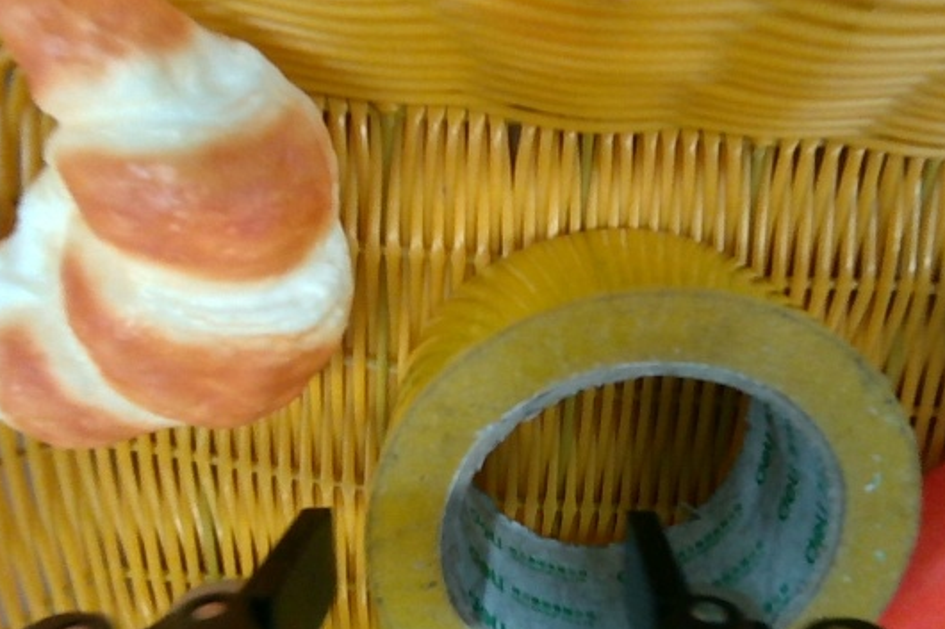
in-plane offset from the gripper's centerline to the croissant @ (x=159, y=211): left: 5 cm; up: 8 cm
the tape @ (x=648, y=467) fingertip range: 6 cm
